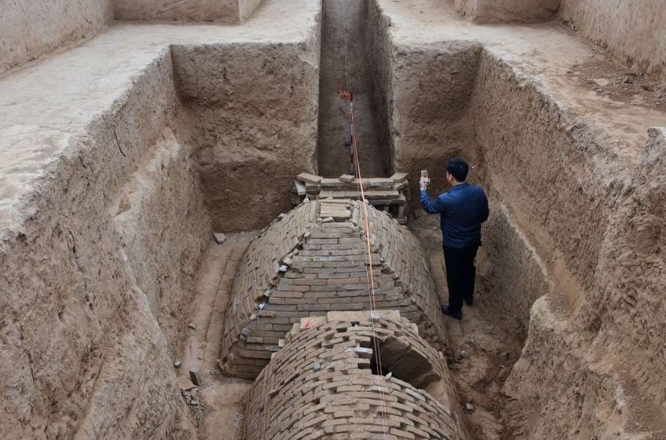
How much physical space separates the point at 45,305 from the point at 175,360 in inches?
89.6

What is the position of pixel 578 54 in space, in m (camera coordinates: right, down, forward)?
(2.35, -1.59, 5.39)

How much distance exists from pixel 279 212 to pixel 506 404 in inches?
132

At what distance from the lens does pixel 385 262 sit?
173 inches

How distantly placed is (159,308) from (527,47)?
14.0ft

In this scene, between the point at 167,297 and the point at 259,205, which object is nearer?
the point at 167,297

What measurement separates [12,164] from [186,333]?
97.1 inches

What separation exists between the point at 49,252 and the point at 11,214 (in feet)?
0.81

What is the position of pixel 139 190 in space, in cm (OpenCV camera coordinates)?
(-148, -23, 429)

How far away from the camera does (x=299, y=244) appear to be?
4398 mm

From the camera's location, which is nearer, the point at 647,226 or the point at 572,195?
the point at 647,226

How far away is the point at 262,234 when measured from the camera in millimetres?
5312

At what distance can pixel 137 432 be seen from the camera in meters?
2.86

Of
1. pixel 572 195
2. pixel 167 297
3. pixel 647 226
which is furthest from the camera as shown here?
pixel 167 297

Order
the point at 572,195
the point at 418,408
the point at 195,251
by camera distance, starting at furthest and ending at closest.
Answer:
the point at 195,251
the point at 572,195
the point at 418,408

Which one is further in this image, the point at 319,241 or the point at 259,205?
the point at 259,205

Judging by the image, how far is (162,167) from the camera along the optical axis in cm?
487

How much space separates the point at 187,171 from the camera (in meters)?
5.71

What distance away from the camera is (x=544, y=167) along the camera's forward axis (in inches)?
168

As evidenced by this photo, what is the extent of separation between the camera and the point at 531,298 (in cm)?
429

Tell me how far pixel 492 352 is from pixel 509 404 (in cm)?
77

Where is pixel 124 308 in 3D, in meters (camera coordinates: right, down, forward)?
(-1.13, 0.48, 3.05)

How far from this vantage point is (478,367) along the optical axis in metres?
4.51
